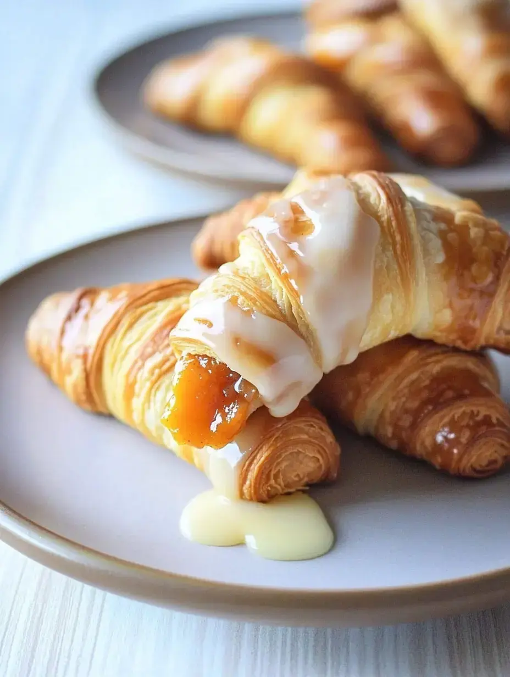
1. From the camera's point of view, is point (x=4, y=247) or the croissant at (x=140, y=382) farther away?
point (x=4, y=247)
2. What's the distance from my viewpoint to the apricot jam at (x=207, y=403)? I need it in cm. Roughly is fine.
45
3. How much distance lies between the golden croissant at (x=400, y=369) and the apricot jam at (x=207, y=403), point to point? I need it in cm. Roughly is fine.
8
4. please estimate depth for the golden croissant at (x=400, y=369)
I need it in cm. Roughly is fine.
49
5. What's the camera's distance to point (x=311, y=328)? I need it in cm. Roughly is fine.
46
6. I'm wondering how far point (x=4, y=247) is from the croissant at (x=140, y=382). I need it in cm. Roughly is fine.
25
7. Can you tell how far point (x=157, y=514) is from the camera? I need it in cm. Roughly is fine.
46
